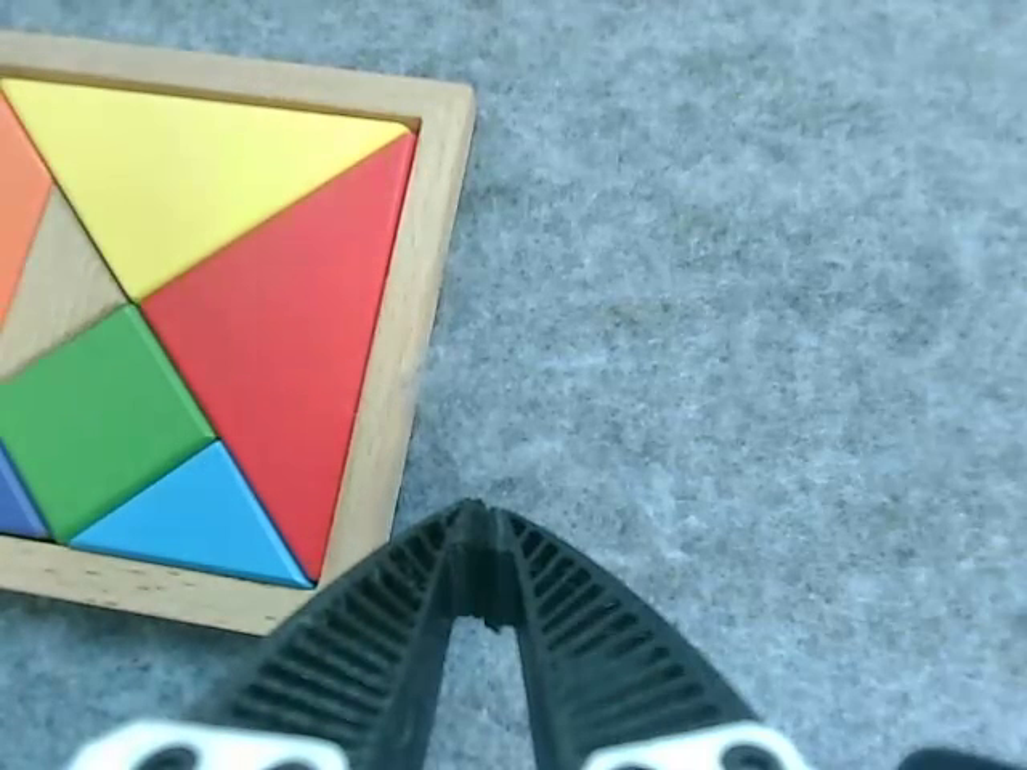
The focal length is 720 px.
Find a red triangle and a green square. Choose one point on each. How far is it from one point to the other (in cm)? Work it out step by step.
Red triangle: pixel (265, 328), depth ≈ 14.5 cm
Green square: pixel (101, 416), depth ≈ 14.0 cm
Offset in the image plane ≈ 3.4 cm
Depth offset = 14.5 − 14.0 = 0.5 cm
Total distance = √(offset in the image plane² + depth offset²) = √(3.4² + 0.5²) = 3.4 cm
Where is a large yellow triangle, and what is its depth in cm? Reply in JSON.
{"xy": [166, 177], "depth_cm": 15.3}
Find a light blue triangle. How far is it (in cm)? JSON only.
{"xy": [198, 520], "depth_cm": 13.5}
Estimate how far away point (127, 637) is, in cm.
13.8
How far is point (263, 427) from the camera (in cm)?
14.0
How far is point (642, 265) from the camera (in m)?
0.155
